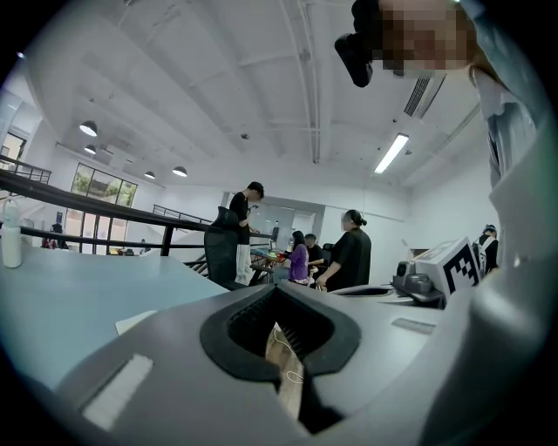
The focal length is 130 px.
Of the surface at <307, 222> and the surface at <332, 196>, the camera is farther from the surface at <307, 222>.
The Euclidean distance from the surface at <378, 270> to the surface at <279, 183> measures 3.9m.
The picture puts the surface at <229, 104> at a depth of 2.4m.
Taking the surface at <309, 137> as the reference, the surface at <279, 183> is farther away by 1.2m.
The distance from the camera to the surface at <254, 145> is 3.9m.
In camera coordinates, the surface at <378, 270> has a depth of 3.0m.
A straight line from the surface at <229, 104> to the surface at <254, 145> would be 1.6m long.
